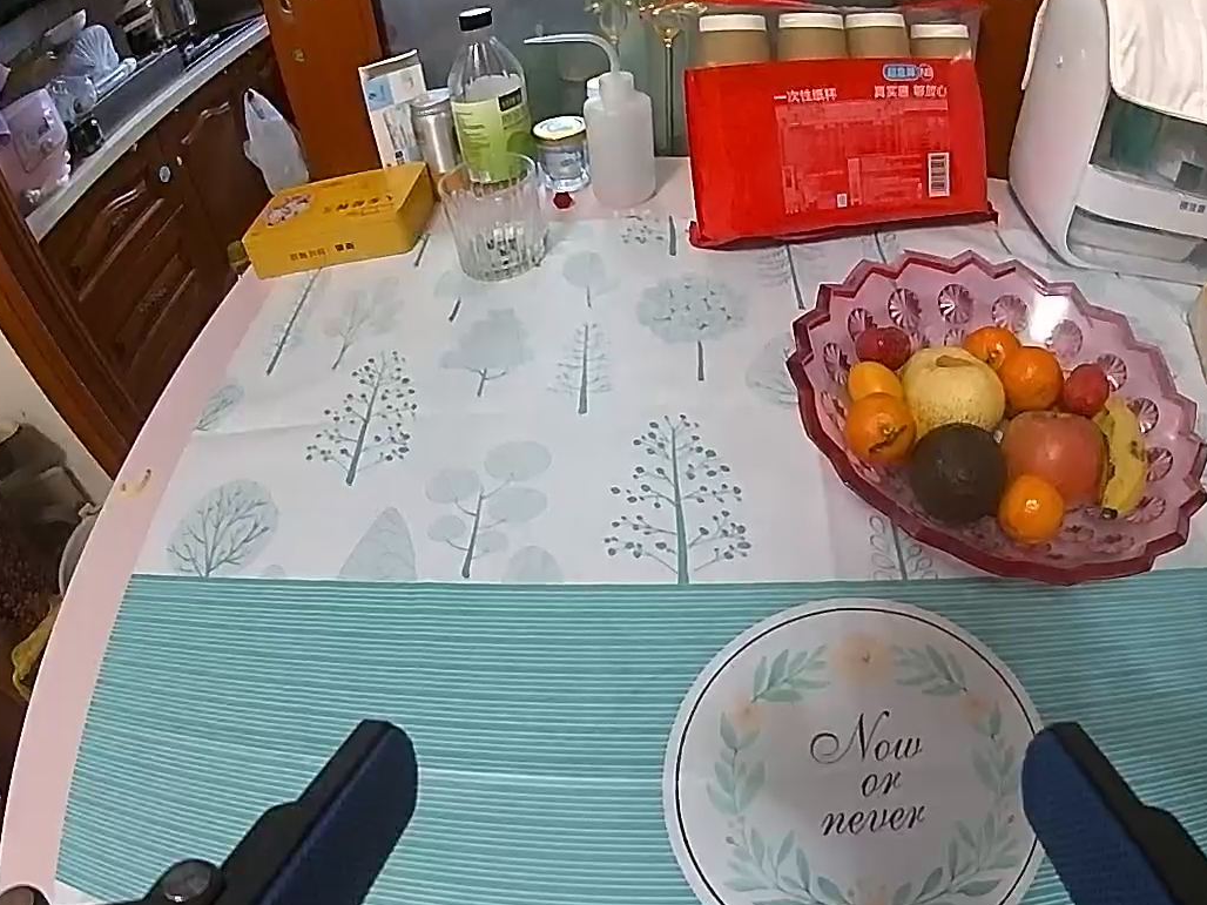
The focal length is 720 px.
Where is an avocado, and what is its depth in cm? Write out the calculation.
Location: (952, 463)
Edge pixels: (942, 427), (973, 521)
Apparent size = √((973 - 942)² + (521 - 427)²) = 99 px
True size ≈ 5.5 cm
Depth = focal length × true size / apparent size = 720 × 5.5 / 99 = 40.0 cm
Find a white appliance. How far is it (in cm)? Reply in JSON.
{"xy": [1168, 117], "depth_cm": 45.5}
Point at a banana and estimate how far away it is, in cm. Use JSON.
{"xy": [1123, 484], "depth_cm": 38.4}
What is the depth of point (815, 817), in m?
0.332
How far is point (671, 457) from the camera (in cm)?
46.0
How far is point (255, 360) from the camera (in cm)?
52.5
